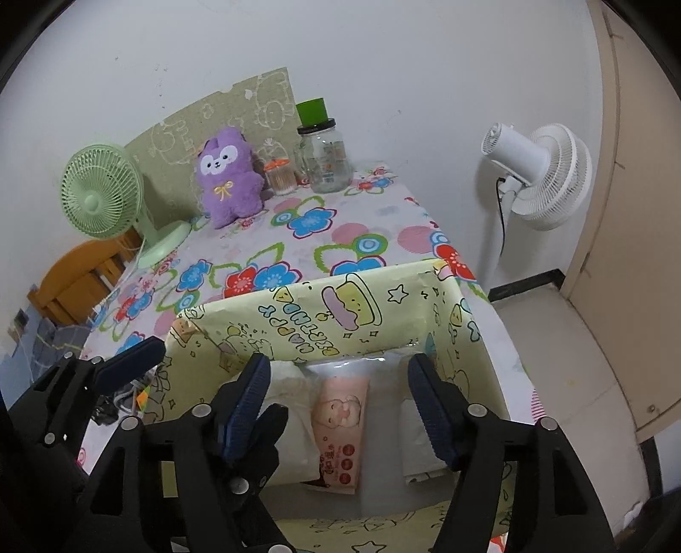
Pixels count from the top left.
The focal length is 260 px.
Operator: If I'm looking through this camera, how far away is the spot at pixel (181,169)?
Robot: roughly 520 millimetres
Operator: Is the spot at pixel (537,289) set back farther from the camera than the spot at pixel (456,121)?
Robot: yes
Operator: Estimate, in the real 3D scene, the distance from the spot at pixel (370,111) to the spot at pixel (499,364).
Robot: roughly 566 millimetres
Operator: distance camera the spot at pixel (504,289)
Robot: roughly 1012 millimetres
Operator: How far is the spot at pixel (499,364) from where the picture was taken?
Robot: roughly 187 millimetres
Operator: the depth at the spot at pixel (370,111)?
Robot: roughly 492 millimetres
